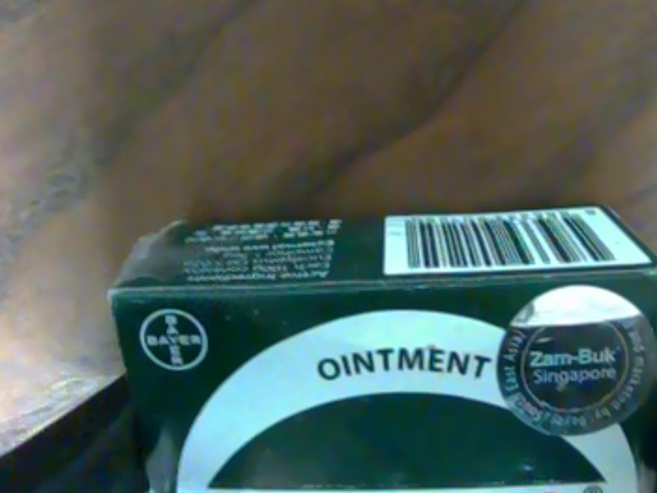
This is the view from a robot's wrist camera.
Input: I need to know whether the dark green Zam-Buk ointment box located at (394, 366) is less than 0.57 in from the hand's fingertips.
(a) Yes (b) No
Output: b
